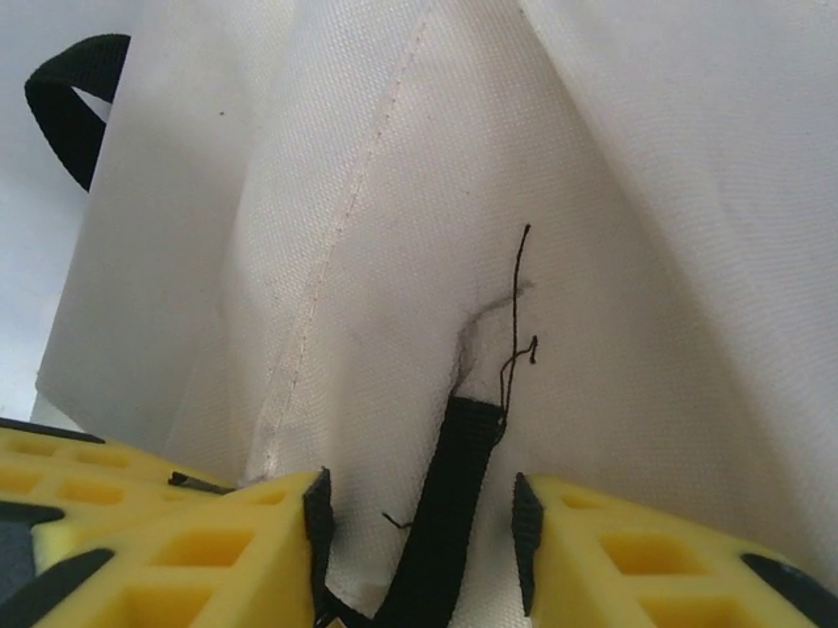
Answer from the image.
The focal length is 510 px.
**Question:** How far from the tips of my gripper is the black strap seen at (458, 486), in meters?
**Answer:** 0.008

